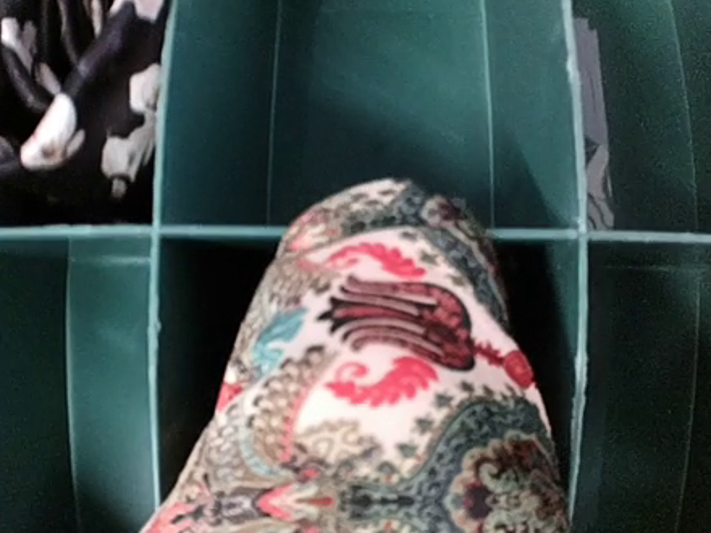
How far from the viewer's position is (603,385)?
13.3 cm

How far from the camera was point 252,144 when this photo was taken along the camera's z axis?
12.5cm

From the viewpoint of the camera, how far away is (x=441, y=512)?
0.160 ft

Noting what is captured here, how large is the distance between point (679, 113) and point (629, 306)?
57mm

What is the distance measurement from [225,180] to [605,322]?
0.10 metres

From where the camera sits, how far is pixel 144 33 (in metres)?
0.08

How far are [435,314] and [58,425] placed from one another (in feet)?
0.39

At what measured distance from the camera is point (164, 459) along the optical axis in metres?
0.08

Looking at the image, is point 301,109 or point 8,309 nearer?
point 8,309

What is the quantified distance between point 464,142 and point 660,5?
79 millimetres

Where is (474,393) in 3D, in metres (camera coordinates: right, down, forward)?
(0.013, 0.014, 0.058)

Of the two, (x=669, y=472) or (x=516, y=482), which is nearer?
(x=516, y=482)

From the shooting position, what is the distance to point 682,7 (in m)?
0.13

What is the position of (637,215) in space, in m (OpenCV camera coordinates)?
(0.075, -0.014, 0.134)

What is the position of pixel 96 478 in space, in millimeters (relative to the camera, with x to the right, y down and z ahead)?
(-73, 60, 135)

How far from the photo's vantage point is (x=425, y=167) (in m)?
0.14

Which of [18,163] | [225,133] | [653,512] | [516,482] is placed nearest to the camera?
[516,482]

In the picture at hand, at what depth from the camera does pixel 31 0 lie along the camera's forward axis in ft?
0.27

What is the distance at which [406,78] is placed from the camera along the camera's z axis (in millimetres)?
140

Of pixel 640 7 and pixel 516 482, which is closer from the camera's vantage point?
pixel 516 482

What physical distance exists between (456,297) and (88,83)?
0.07 meters

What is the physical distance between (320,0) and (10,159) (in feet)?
0.32

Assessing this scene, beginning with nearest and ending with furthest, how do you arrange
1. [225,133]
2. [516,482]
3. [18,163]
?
1. [516,482]
2. [18,163]
3. [225,133]
